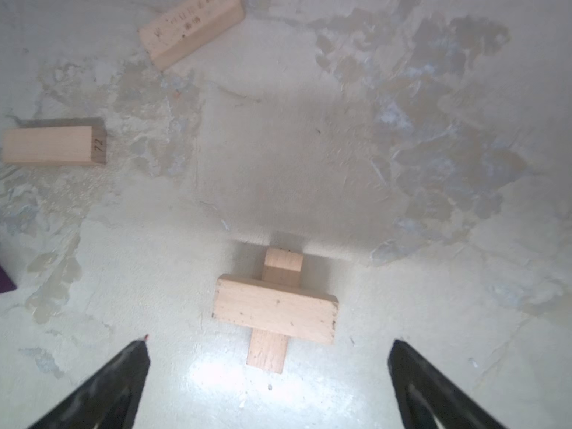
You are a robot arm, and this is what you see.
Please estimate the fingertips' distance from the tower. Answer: Roughly 56 mm.
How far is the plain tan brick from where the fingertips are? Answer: I estimate 211 mm.
